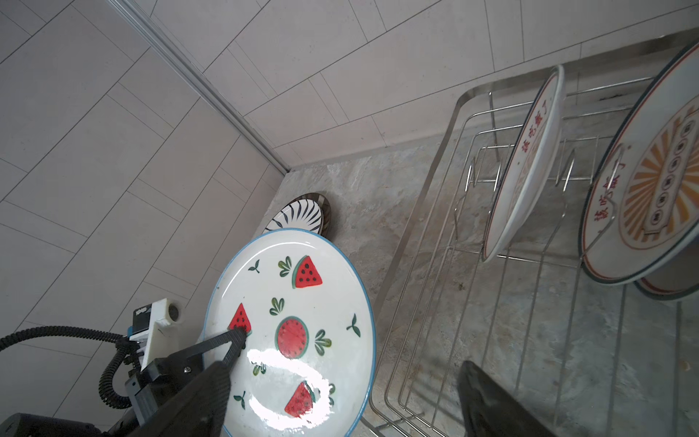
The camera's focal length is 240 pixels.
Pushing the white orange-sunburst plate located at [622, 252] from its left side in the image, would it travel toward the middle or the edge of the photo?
the edge
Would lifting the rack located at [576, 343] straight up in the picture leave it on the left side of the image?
no
